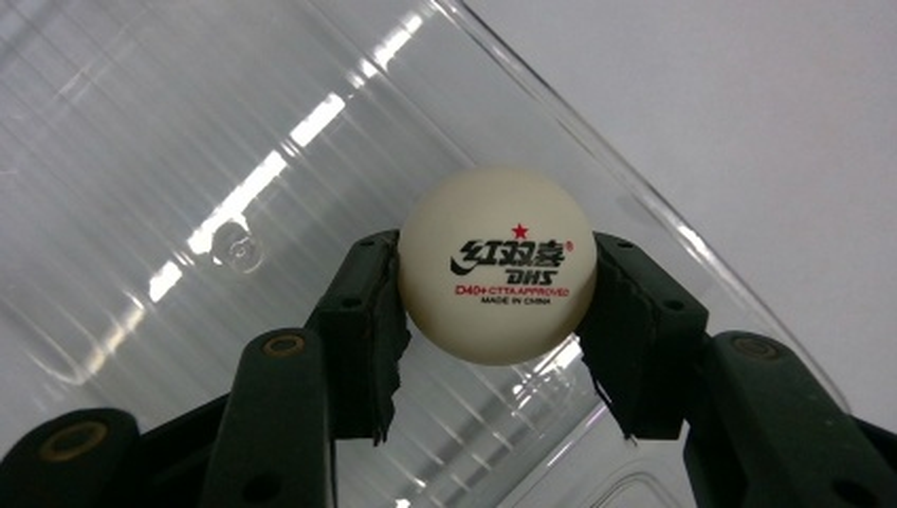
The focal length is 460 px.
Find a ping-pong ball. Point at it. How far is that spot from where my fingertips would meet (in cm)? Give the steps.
Where the fingertips would meet: at (487, 284), depth ≈ 11.4 cm
Ping-pong ball: at (508, 265), depth ≈ 8.4 cm
Ahead = object depth − fingertip depth = 8.4 − 11.4 = -3.0 cm
Right of the fingertips ≈ 0.1 cm
Down from the fingertips ≈ -0.5 cm
Distance = √(ahead² + right² + down²) = √((-3.0)² + 0.1² + (-0.5)²) = 3.0 cm
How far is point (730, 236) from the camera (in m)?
0.160
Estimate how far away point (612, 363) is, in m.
0.085
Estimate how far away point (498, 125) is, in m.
0.157
